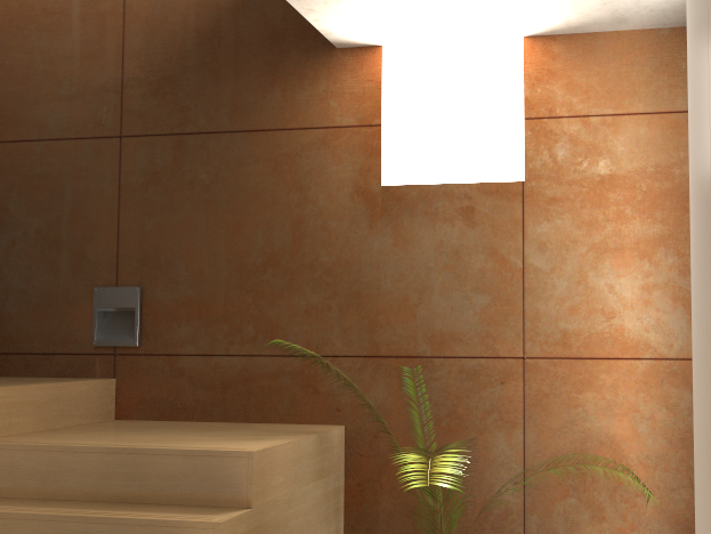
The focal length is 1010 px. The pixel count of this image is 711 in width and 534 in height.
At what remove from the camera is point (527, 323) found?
13.2ft

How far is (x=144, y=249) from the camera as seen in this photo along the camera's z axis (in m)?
4.53

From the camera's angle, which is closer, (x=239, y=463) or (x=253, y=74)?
(x=239, y=463)

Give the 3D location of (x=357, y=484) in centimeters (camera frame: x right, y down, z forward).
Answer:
(1, 90, 418)

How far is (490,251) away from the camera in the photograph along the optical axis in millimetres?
4096

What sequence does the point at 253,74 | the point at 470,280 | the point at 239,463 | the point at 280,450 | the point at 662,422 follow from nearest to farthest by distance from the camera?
the point at 239,463
the point at 280,450
the point at 662,422
the point at 470,280
the point at 253,74

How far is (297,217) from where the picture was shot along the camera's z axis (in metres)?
4.34

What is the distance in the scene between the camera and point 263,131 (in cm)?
441

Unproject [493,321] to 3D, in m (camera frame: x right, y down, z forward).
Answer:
(0.56, 0.22, 4.07)

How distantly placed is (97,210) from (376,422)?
159 cm

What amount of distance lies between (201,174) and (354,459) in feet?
4.60

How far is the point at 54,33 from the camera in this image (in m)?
4.73

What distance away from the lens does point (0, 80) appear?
4794 mm

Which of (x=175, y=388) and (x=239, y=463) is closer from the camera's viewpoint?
(x=239, y=463)

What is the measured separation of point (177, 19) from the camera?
15.0 feet

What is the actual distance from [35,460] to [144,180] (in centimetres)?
150

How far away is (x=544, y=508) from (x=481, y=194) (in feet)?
4.20

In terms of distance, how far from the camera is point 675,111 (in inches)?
155

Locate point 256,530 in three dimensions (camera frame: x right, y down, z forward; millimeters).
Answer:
(-316, 842, 3270)

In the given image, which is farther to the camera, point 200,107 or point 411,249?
point 200,107

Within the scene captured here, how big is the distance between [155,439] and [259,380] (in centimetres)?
78

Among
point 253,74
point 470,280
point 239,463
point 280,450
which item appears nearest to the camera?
point 239,463

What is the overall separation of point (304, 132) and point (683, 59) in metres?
1.59
